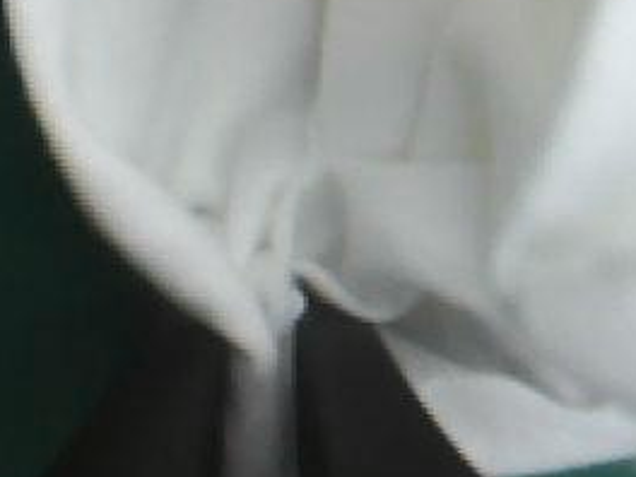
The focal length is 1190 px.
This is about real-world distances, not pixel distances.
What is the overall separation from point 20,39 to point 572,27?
0.049 meters

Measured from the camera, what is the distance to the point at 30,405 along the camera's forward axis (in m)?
0.126

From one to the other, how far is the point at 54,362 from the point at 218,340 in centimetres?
2.5

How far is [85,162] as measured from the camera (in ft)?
0.352

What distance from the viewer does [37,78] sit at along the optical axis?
10.3 centimetres

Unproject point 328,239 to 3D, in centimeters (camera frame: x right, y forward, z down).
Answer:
(0.1, 11.5, 0.0)

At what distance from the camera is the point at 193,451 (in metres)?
0.088

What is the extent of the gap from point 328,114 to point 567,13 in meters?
0.023

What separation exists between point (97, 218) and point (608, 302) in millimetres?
50

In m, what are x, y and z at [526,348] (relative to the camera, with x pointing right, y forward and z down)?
(0.020, 0.121, 0.010)

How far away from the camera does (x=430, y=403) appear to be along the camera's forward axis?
128 millimetres

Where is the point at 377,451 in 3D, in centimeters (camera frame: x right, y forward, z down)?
(0.4, 8.9, 1.5)

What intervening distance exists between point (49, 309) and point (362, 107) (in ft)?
0.122

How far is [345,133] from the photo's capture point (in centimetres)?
11.2

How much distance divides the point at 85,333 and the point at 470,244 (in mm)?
39

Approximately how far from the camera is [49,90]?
0.104m

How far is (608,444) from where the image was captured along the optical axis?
0.436 ft

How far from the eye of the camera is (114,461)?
3.40 inches
